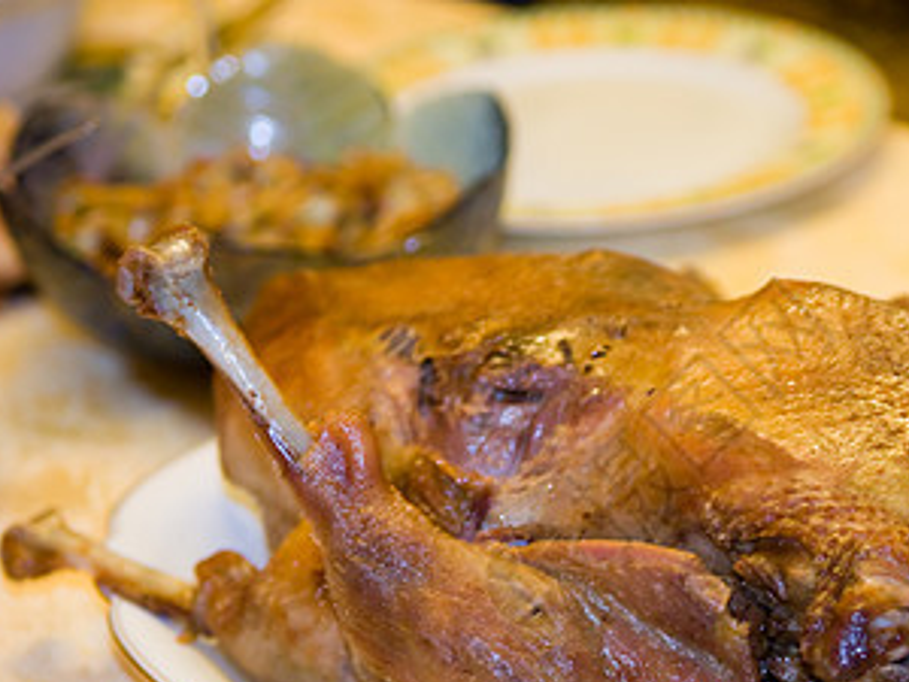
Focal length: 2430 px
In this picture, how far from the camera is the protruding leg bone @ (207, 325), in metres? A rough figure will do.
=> Its depth is about 0.72 metres.
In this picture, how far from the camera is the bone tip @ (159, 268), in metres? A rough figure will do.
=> Around 0.71 metres.
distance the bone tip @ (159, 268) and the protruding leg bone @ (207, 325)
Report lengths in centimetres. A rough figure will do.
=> It comes to 2 centimetres.
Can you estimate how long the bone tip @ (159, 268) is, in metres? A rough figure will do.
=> Roughly 0.03 metres.
